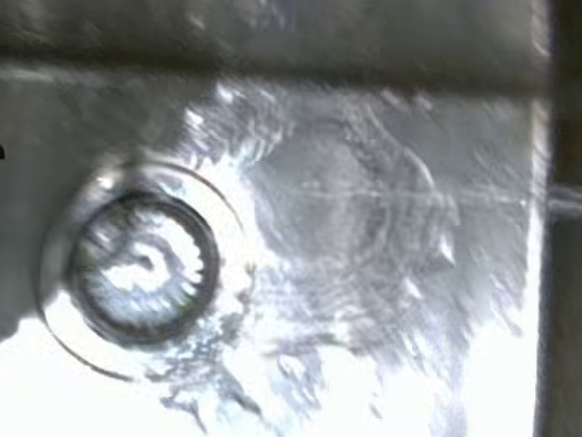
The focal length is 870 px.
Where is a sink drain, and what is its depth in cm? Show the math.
Pixel: (141, 271)
Edge pixels: (86, 363), (208, 183)
Size in pixels = √((208 − 86)² + (363 − 183)²) = 217 px
Real size ≈ 11.6 cm
Distance from the camera = focal length × real size / size in pixels = 870 × 11.6 / 217 = 46.5 cm
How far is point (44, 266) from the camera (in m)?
0.46
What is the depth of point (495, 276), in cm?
50.3
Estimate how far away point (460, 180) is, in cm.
49.6
